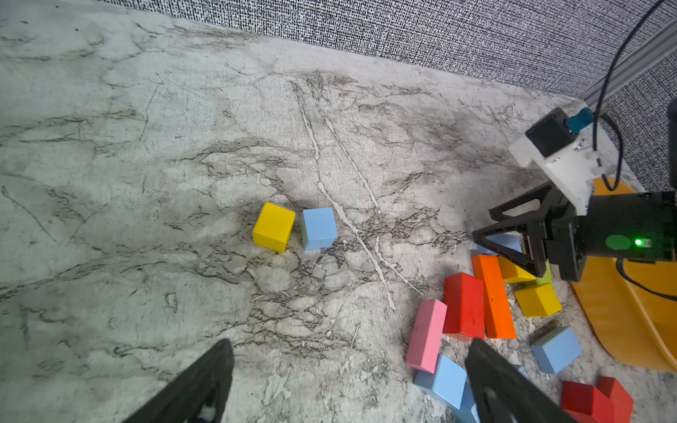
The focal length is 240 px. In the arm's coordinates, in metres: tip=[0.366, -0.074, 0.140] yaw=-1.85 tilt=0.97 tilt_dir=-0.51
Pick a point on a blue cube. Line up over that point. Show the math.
Blue cube: at (318, 224)
Spot straight below the gripper: (299, 344)
Offset right in the picture ≈ 0.005 m
Offset up in the picture ≈ 0.094 m
Picture right, in the arm's axes = (cos(yaw), sin(yaw)) = (cos(-1.85), sin(-1.85)) = (-0.276, -0.961)
Picture up, in the arm's axes = (-sin(yaw), cos(yaw)) = (0.961, -0.276)
Move = offset right * picture right + offset up * picture up = 0.005 * (-0.276, -0.961) + 0.094 * (0.961, -0.276) = (0.089, -0.031) m
Target = tip + move = (0.366, -0.074) + (0.089, -0.031) = (0.455, -0.105) m
Length of the move = sqrt(0.089^2 + (-0.031)^2) = 0.094 m
Lined up before moving (within 0.02 m)? 0.094 >= 0.02, so no
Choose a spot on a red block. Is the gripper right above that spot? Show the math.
Red block: at (464, 288)
Spot straight below the gripper: (299, 344)
Offset right in the picture ≈ 0.160 m
Offset up in the picture ≈ 0.048 m
Picture right, in the arm's axes = (cos(yaw), sin(yaw)) = (cos(-1.85), sin(-1.85)) = (-0.276, -0.961)
Picture up, in the arm's axes = (-sin(yaw), cos(yaw)) = (0.961, -0.276)
Move = offset right * picture right + offset up * picture up = 0.160 * (-0.276, -0.961) + 0.048 * (0.961, -0.276) = (0.002, -0.167) m
Target = tip + move = (0.366, -0.074) + (0.002, -0.167) = (0.368, -0.241) m
Length of the move = sqrt(0.002^2 + (-0.167)^2) = 0.167 m
Lined up (within 0.02 m)? 0.167 >= 0.02, so no
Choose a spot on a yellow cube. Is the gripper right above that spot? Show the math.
Yellow cube: at (273, 226)
Spot straight below the gripper: (299, 344)
Offset right in the picture ≈ -0.034 m
Offset up in the picture ≈ 0.087 m
Picture right, in the arm's axes = (cos(yaw), sin(yaw)) = (cos(-1.85), sin(-1.85)) = (-0.276, -0.961)
Picture up, in the arm's axes = (-sin(yaw), cos(yaw)) = (0.961, -0.276)
Move = offset right * picture right + offset up * picture up = -0.034 * (-0.276, -0.961) + 0.087 * (0.961, -0.276) = (0.093, 0.009) m
Target = tip + move = (0.366, -0.074) + (0.093, 0.009) = (0.459, -0.065) m
Length of the move = sqrt(0.093^2 + 0.009^2) = 0.093 m
Lined up (within 0.02 m)? 0.093 >= 0.02, so no
